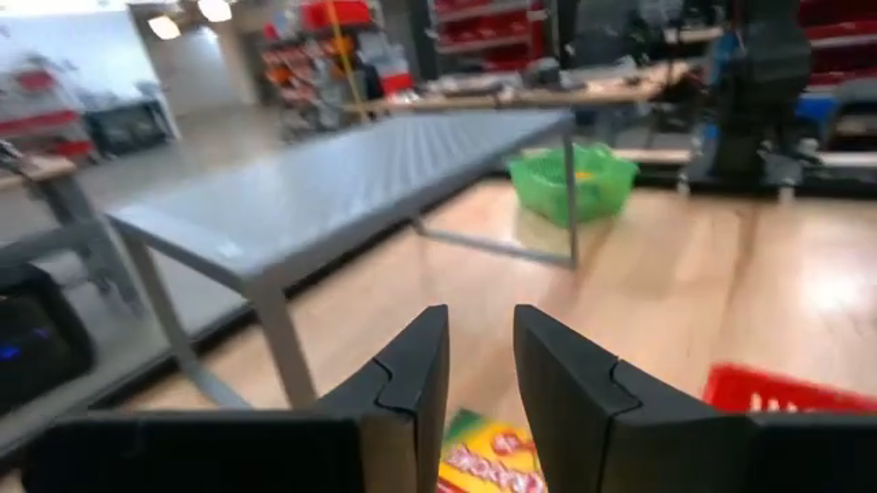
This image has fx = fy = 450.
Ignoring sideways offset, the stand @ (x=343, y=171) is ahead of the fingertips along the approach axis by two hundred thirty-one millimetres.
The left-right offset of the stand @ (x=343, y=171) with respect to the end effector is eighty-four millimetres to the left.
